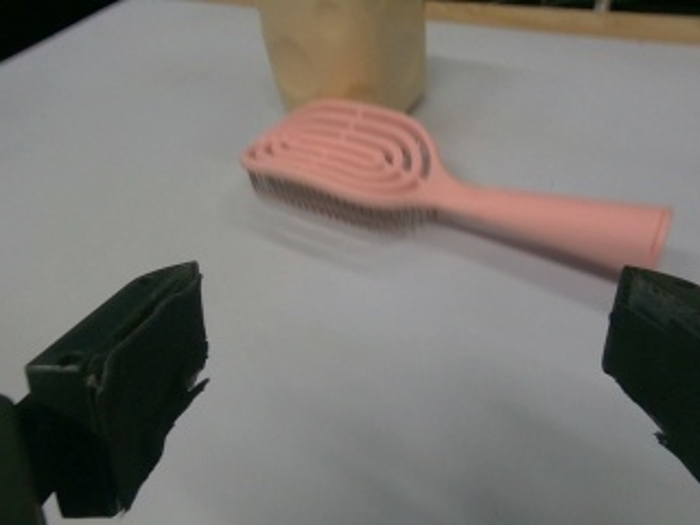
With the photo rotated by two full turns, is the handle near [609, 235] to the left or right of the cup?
right
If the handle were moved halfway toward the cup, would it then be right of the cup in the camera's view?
yes
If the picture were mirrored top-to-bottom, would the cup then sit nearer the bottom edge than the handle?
yes
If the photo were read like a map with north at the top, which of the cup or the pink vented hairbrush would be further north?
the cup
